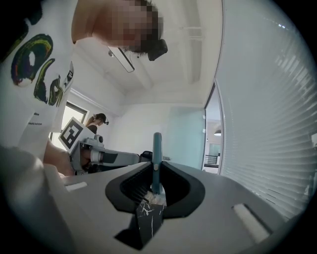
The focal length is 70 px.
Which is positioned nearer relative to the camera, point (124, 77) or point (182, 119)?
point (182, 119)

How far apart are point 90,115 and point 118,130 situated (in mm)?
1130

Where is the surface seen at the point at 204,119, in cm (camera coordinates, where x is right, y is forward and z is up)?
(112.6, 165.3, 15.2)

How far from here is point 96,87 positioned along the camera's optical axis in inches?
77.00

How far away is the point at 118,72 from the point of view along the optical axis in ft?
7.192

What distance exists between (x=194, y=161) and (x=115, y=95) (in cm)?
346.7

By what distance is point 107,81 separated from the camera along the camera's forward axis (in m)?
2.299

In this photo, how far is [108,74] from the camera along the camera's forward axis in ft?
7.279

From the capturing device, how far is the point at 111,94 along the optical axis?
8.236 feet

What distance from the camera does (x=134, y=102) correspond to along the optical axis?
2.706m

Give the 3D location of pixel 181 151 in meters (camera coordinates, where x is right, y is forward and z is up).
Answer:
(0.535, 1.617, -0.608)

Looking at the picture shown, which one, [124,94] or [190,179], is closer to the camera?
[190,179]

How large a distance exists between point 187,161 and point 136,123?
180.8 cm

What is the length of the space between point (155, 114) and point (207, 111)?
1.447m

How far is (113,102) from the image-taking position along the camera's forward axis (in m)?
2.636

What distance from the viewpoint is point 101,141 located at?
0.173 metres

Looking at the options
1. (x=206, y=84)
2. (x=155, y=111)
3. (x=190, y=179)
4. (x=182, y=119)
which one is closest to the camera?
(x=190, y=179)
